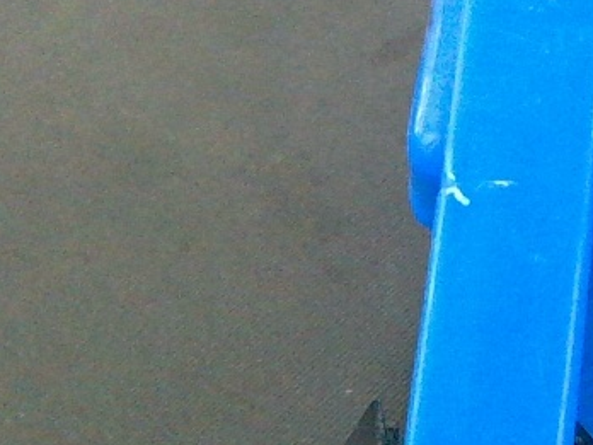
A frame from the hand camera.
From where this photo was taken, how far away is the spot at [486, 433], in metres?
It's about 0.063m away.
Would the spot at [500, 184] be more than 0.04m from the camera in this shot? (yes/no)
Yes
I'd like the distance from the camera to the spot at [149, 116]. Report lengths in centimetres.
44.2cm from the camera.
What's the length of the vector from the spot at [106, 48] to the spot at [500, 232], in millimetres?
They're about 452mm apart.
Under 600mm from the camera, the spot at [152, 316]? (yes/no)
Yes
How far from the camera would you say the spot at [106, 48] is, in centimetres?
Its depth is about 48.0cm.
